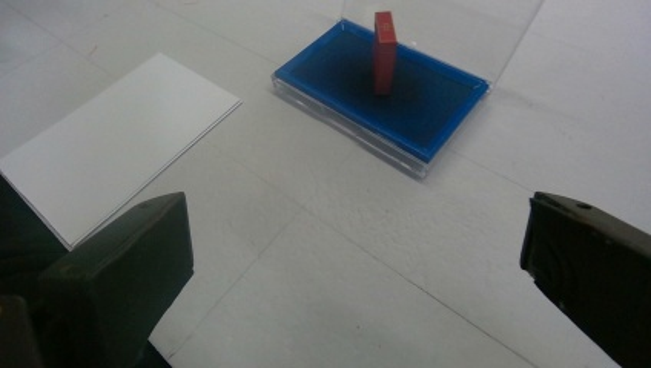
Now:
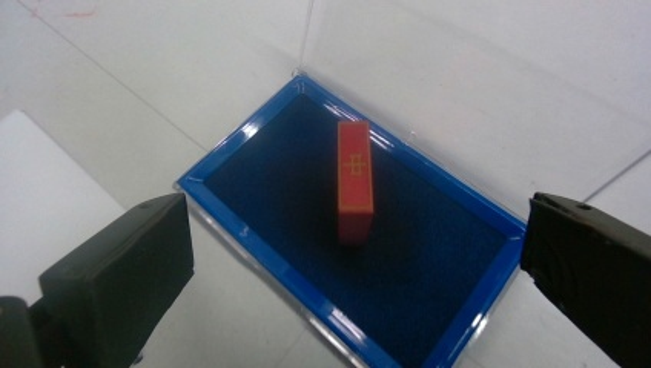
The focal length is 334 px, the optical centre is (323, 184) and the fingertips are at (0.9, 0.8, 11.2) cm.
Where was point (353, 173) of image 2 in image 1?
[384, 29]
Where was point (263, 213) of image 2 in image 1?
[327, 84]
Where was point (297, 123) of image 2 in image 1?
[342, 44]
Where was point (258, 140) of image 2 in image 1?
[320, 52]
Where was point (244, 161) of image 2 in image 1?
[313, 62]
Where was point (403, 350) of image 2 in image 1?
[416, 137]
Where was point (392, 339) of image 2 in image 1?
[409, 133]
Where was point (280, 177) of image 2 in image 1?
[335, 68]
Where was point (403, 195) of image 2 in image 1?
[409, 73]
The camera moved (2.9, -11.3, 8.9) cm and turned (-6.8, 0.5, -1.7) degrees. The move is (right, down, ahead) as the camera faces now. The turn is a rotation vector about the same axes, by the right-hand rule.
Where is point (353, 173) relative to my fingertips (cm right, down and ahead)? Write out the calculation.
In image 1: (384, 29)
Lens distortion: small
Corrected for the turn = (384, 29) rotated by (6.8, -0.5, 1.7) degrees = (390, -20)
Disparity in y = -20 - 173 = -193 px
Pixels from centre = -20 - 184 = -204 px
Depth = (focal length · move down - pixels from centre · move ahead) / disparity = (334 · (-11.3) - (-204) · 8.9) / (-193) = (-3774.2 - (-1815.6)) / (-193) = -1958.6 / (-193) = 10.1 cm
Right of the camera = (x - centre x) · depth / focal length = (353 - 323) · 10.1 / 334 = 0.9 cm
Down from the camera = (y - centre y) · depth / focal length = (173 - 184) · 10.1 / 334 = -0.3 cm
Offset = (right, down, depth) - fingertips = (0.9, -0.3, 10.1) - (0.9, 0.8, 11.2) = (0.0, -1.1, -1.1) cm
Is that point where the fingertips would close? maybe
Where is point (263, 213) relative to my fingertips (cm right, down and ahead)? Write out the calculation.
In image 1: (327, 84)
Lens distortion: small
Corrected for the turn = (327, 84) rotated by (6.8, -0.5, 1.7) degrees = (328, 39)
Disparity in y = 39 - 213 = -174 px
Pixels from centre = 39 - 184 = -145 px
Depth = (focal length · move down - pixels from centre · move ahead) / disparity = (334 · (-11.3) - (-145) · 8.9) / (-174) = (-3774.2 - (-1290.5)) / (-174) = -2483.7 / (-174) = 14.3 cm
Right of the camera = (x - centre x) · depth / focal length = (263 - 323) · 14.3 / 334 = -2.6 cm
Down from the camera = (y - centre y) · depth / focal length = (213 - 184) · 14.3 / 334 = 1.2 cm
Offset = (right, down, depth) - fingertips = (-2.6, 1.2, 14.3) - (0.9, 0.8, 11.2) = (-3.5, 0.4, 3.1) cm
Is that point where the fingertips would close? no
